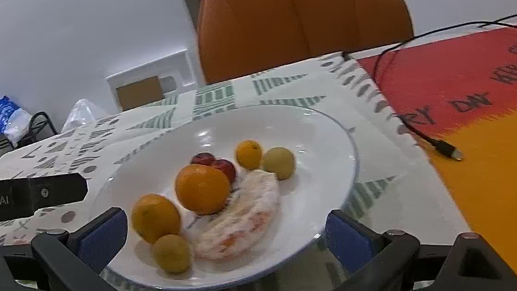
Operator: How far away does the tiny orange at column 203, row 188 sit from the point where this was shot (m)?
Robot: Around 0.251 meters
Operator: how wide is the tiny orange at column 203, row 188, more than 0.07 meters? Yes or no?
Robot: No
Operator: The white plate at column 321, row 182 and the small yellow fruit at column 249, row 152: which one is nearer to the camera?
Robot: The white plate
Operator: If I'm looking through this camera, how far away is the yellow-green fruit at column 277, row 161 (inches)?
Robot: Around 10.7 inches
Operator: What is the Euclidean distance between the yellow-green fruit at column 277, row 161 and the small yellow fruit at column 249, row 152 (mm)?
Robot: Around 29 millimeters
